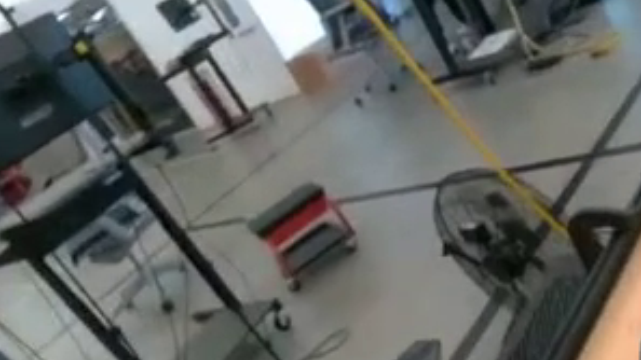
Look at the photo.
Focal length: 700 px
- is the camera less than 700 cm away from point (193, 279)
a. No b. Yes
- b. Yes
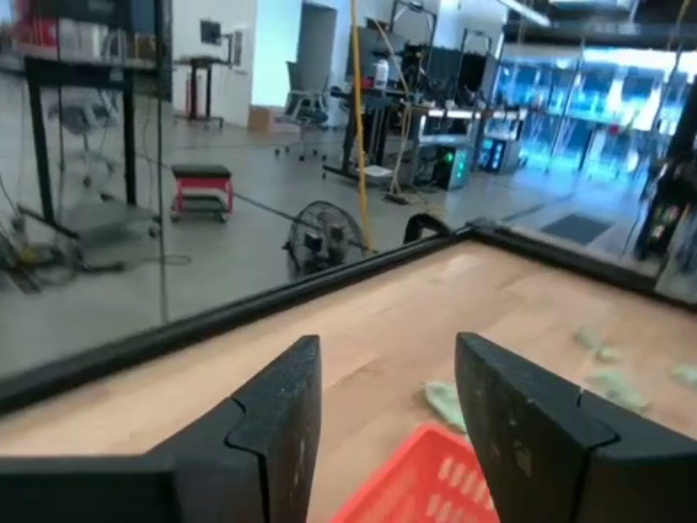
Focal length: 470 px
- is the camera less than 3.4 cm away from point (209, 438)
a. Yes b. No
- b. No
